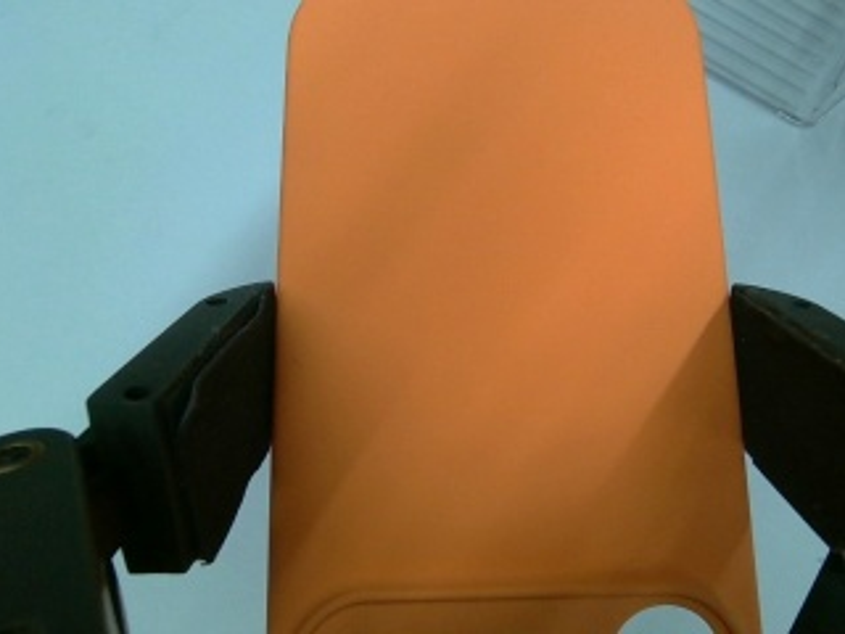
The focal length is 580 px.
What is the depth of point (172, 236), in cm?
24.2
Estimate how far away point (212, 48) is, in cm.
26.2
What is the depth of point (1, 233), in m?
0.24
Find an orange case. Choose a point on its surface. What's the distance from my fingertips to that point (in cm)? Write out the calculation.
Where the fingertips would meet: at (516, 327), depth ≈ 11.2 cm
Orange case: at (508, 455), depth ≈ 8.3 cm
Ahead = object depth - fingertip depth = 8.3 - 11.2 = -2.9 cm
Right of the fingertips ≈ -0.4 cm
Down from the fingertips ≈ 1.8 cm
Straight-line distance = √(ahead² + right² + down²) = √((-2.9)² + (-0.4)² + 1.8²) = 3.4 cm
